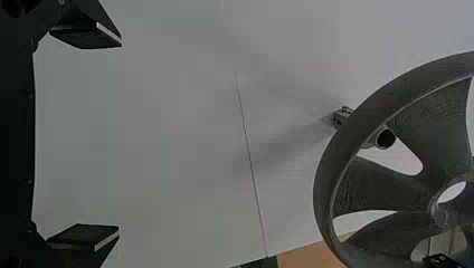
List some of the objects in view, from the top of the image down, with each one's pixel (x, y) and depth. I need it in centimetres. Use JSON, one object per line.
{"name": "gray spoked wheel", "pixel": [425, 106], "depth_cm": 22.0}
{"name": "gray metal cylinder", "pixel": [384, 139], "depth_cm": 37.6}

